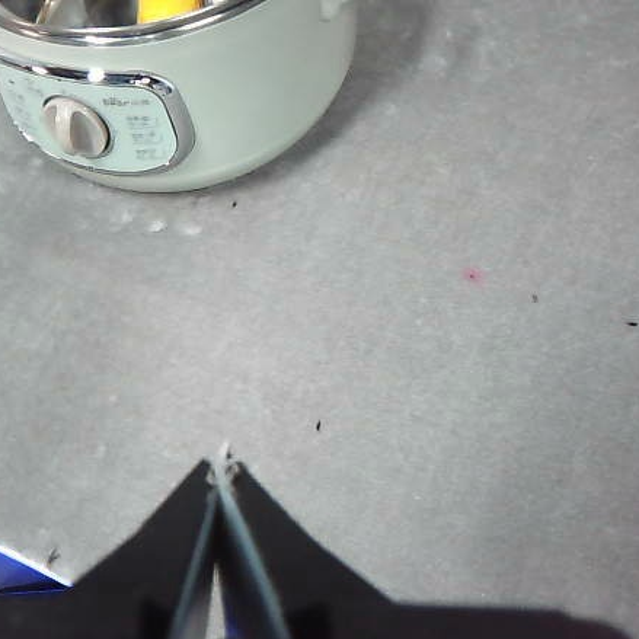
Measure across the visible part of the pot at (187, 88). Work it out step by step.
True span ~ 20.5 cm
Edges: (0, 96), (334, 96)
Span in the image = 334 - 0 = 334 px
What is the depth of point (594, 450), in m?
0.343
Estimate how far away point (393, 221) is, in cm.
41.8
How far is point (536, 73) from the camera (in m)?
0.453
